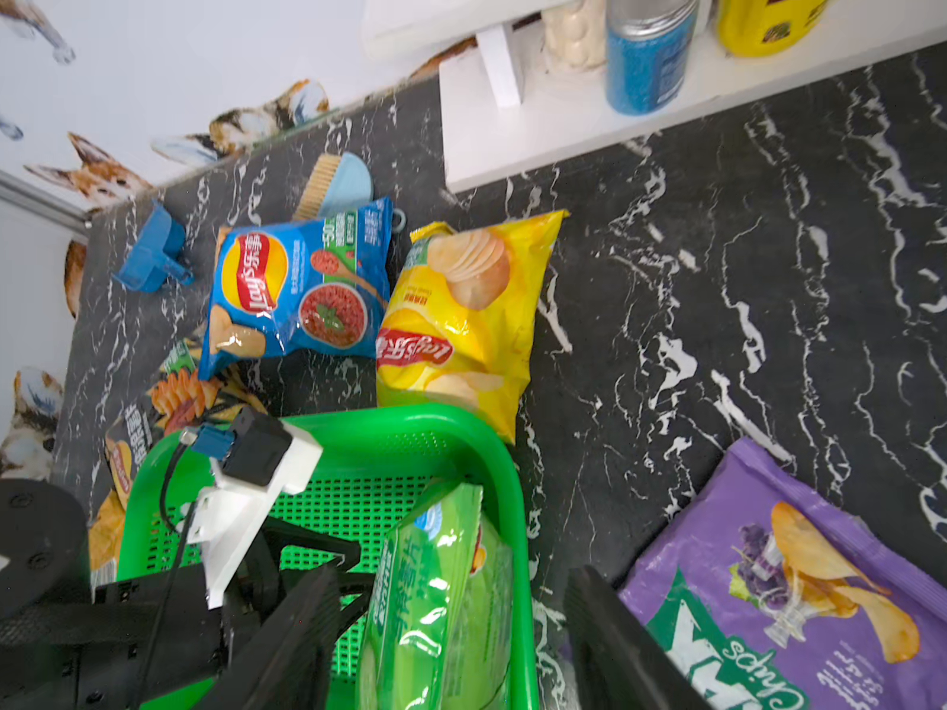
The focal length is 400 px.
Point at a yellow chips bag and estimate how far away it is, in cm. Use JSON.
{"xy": [455, 336], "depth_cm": 31.1}
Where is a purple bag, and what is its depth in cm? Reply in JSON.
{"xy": [786, 612], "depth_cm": 24.7}
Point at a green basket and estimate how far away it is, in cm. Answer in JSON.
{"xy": [388, 449], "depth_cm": 34.7}
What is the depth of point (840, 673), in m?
0.233
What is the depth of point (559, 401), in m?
0.348
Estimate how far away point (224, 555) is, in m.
0.219
